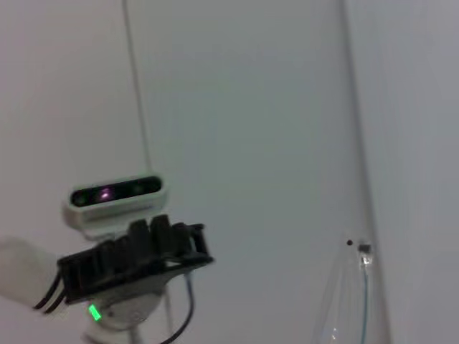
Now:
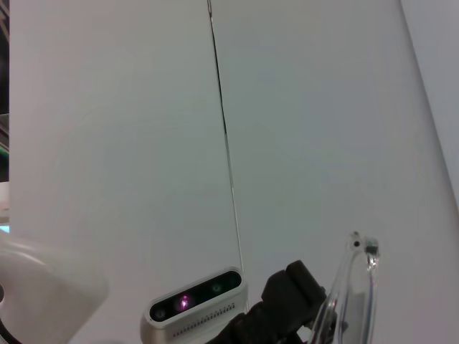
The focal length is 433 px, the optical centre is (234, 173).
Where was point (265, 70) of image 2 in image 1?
out of view
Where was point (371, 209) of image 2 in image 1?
[277, 109]
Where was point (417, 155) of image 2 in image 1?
[324, 53]
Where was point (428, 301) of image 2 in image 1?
[322, 193]
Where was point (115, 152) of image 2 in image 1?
out of view
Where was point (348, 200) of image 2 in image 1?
[254, 99]
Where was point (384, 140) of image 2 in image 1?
[292, 36]
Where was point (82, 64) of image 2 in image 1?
out of view
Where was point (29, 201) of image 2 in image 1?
out of view
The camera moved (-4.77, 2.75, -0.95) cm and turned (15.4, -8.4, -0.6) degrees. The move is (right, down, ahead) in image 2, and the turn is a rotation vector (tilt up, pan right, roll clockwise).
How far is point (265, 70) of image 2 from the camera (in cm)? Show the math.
Same point in image 1: out of view, so can't triangulate
Depth by eye ≈ 75.6 cm
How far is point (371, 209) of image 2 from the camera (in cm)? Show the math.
Same point in image 1: (277, 109)
Lens distortion: small
With the camera's turn undone = (277, 109) rotated by (-15.4, 8.4, 0.6) degrees = (343, 227)
Parallax in x = 343 − 371 = -28 px
Pixels from centre = 343 − 234 = 109 px
Depth = (focal length × move right − pixels from centre × move ahead) ÷ parallax = (433 × (-4.77) − 109 × (-0.95)) ÷ (-28) = (-2065.41 − (-103.55)) ÷ (-28) = -1961.86 ÷ (-28) = 70.1 cm
